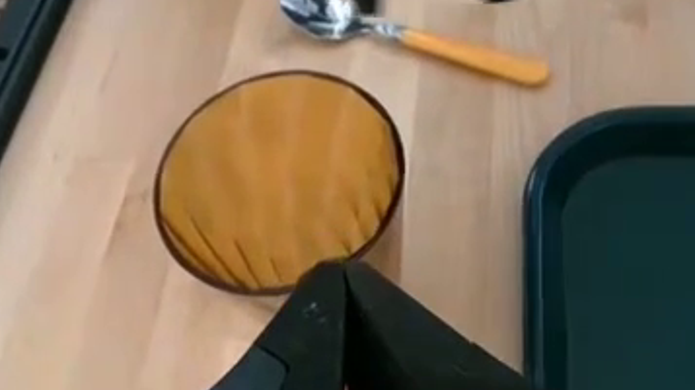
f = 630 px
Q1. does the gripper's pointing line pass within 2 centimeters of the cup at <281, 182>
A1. No

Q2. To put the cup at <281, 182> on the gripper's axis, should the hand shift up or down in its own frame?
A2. Down

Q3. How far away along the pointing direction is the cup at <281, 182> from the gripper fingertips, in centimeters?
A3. 13.9 centimeters

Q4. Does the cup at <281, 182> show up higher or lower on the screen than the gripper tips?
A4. Higher

